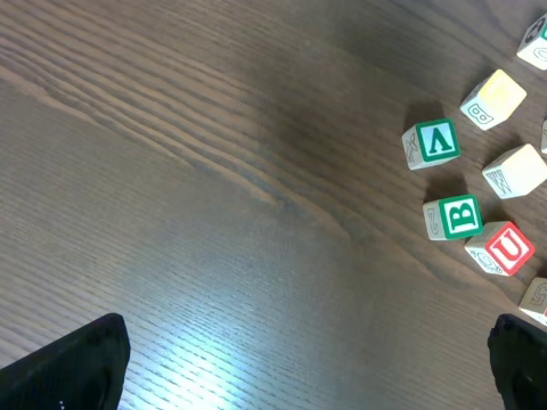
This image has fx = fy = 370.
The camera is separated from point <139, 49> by 12 inches.
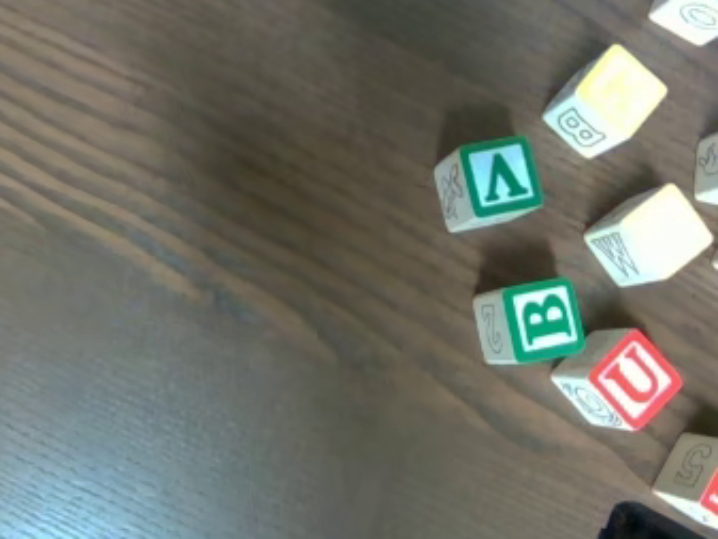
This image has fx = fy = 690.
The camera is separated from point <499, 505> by 12 inches.
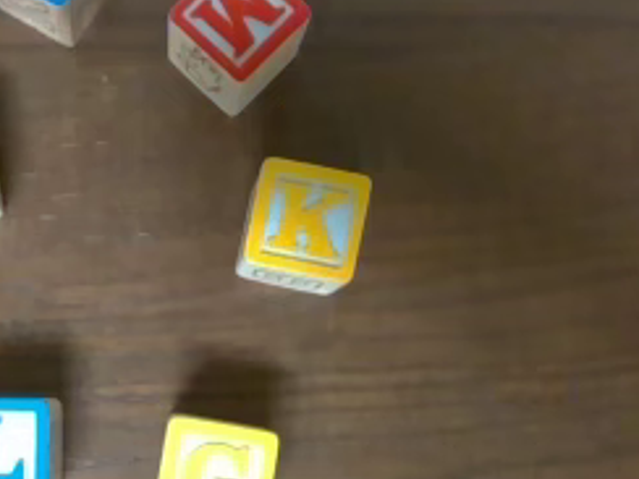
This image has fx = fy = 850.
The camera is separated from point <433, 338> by 11 inches.
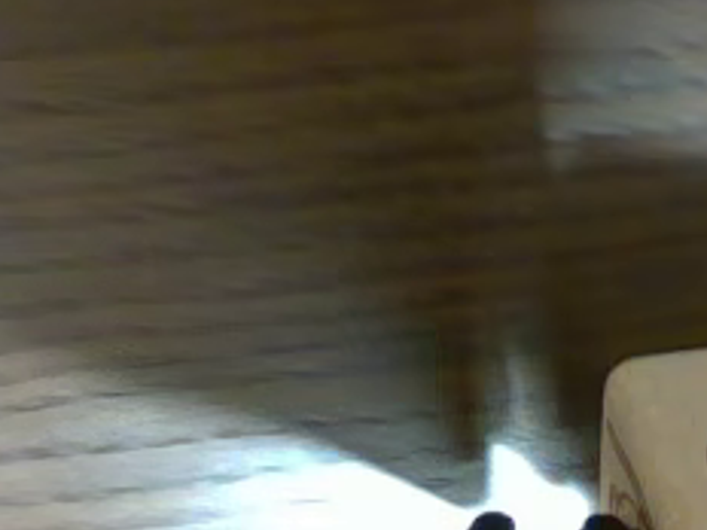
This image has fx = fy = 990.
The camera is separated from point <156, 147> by 3 inches.
